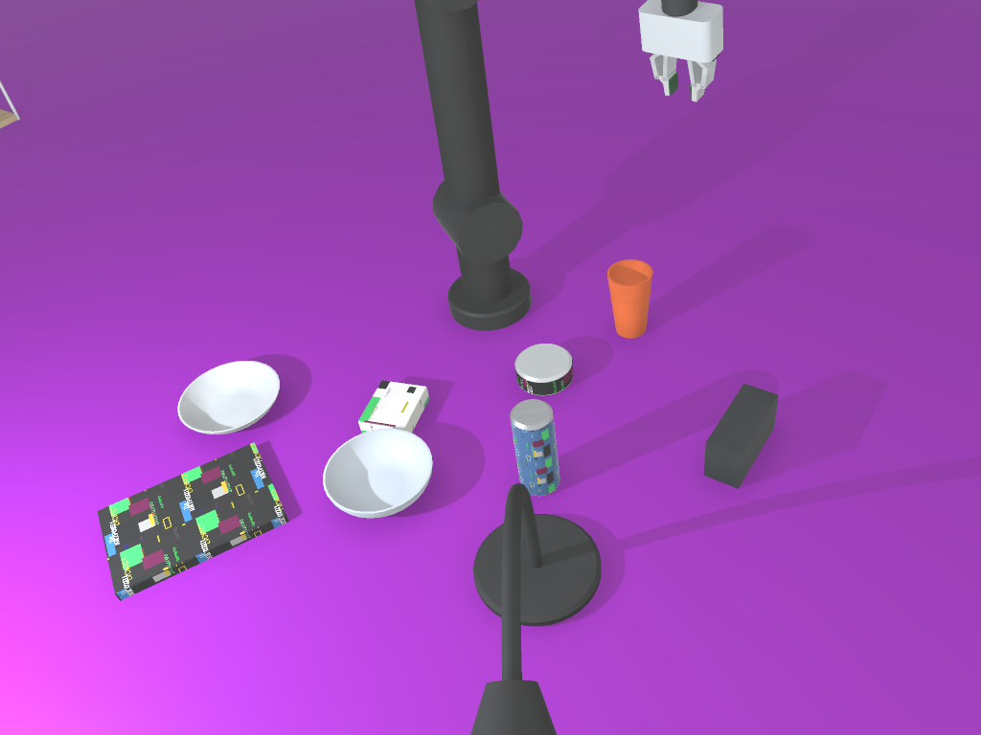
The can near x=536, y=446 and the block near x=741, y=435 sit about 259 millimeters from each other.
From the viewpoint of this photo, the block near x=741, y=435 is 1072 millimeters away.
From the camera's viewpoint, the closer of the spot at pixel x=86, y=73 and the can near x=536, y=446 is the can near x=536, y=446.
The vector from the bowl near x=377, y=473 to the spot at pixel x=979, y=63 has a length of 1596 millimeters.
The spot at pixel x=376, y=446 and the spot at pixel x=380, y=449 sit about 8 millimeters from each other.
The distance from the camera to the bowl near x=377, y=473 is 1182 millimeters.
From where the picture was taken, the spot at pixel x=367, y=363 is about 1364 millimeters away.
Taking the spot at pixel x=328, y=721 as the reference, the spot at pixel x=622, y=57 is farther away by 1162 millimeters.
